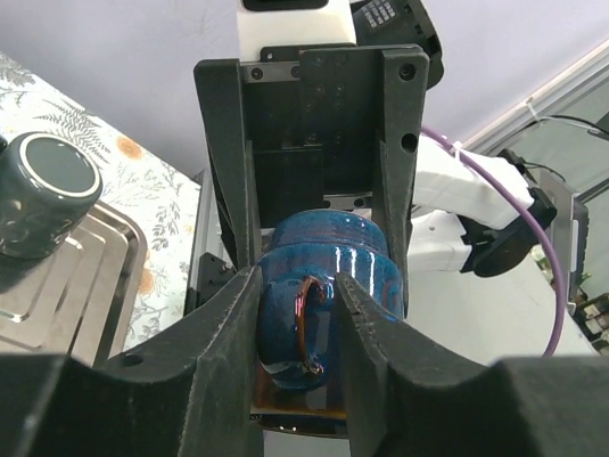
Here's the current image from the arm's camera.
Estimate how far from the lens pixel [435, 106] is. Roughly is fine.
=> About 71 cm
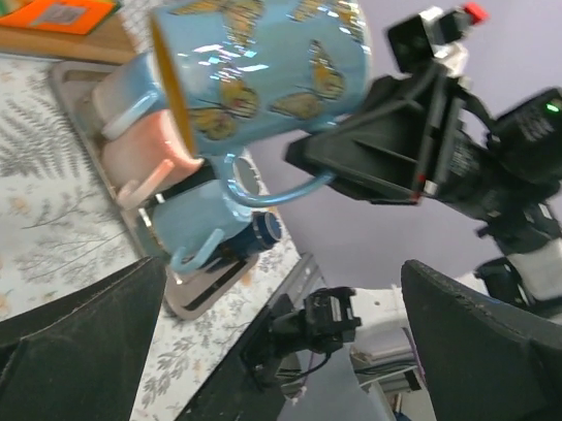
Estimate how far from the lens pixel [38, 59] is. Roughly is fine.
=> About 46 cm
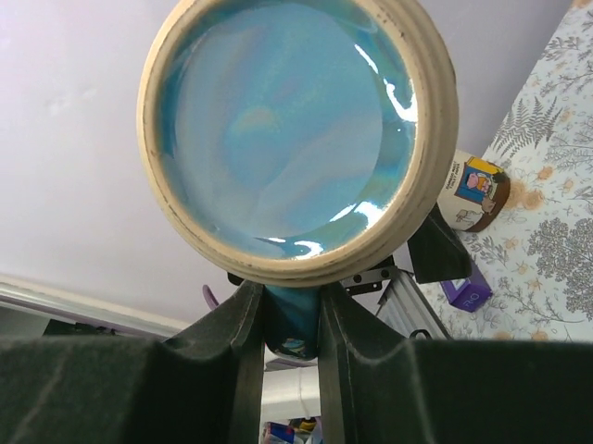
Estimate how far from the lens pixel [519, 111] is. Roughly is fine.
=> About 58 cm
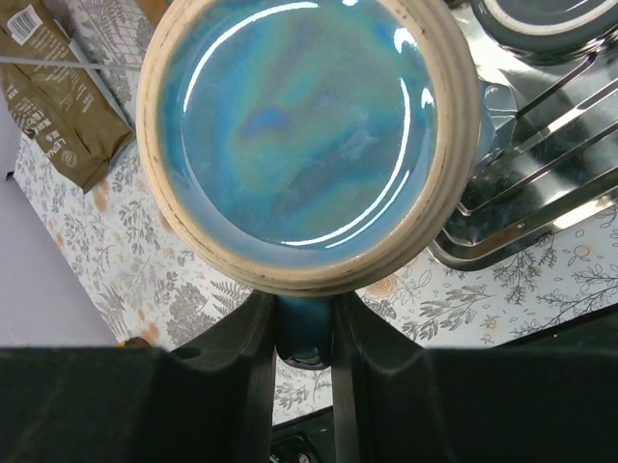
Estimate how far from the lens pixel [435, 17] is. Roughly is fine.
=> About 8 cm
